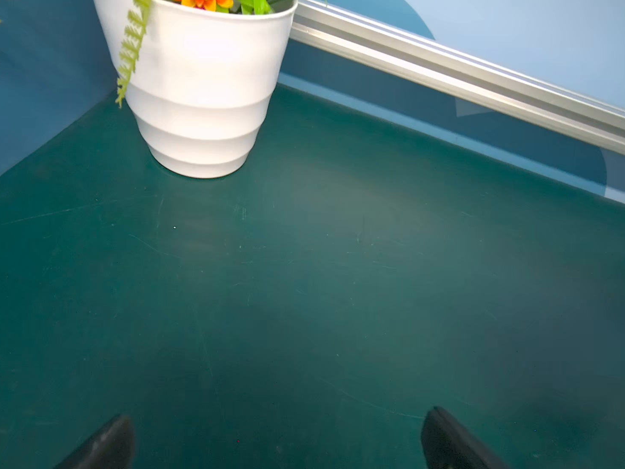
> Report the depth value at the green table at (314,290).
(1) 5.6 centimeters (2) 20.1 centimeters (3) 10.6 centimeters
2
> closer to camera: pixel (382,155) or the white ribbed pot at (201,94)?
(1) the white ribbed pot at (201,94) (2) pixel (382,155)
1
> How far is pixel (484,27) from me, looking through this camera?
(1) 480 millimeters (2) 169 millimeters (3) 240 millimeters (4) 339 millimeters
4
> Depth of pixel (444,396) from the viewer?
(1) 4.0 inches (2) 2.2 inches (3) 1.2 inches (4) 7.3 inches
4
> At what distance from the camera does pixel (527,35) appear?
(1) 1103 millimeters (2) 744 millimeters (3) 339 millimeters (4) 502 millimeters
3
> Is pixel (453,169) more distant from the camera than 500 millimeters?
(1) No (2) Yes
1
